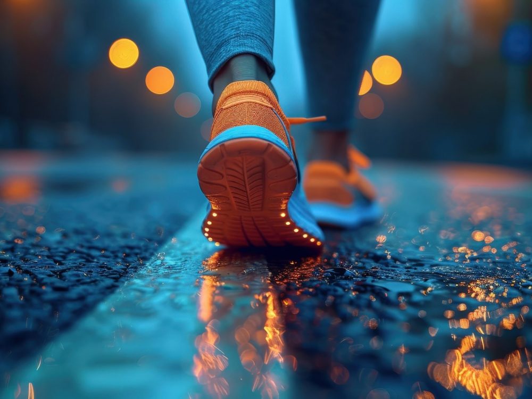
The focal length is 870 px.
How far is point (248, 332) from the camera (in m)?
0.651
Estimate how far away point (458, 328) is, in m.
0.664
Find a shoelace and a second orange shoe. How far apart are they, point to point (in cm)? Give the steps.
Shoelace: pixel (306, 119), depth: about 92.0 cm
Second orange shoe: pixel (341, 192), depth: about 118.7 cm
Difference across the image: about 9.6 cm
Depth difference = 118.7 - 92.0 = 26.7 cm
Total distance = sqrt(difference across the image^2 + depth difference^2) = sqrt(9.6^2 + 26.7^2) = 28.4 cm
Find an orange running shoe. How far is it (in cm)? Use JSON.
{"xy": [255, 174], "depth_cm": 78.4}
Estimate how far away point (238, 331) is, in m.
0.653
